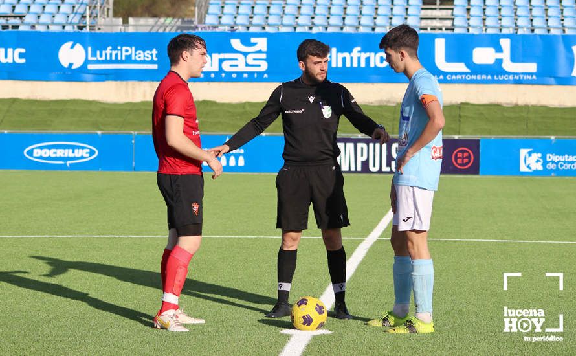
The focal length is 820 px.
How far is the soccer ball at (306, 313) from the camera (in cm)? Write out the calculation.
Edge pixels: (290, 314), (327, 314)
Physical size ≈ 25.5 cm
Apparent size = 327 − 290 = 37 px
Distance from the camera = focal length × physical size / apparent size = 820 × 25.5 / 37 = 565.1 cm
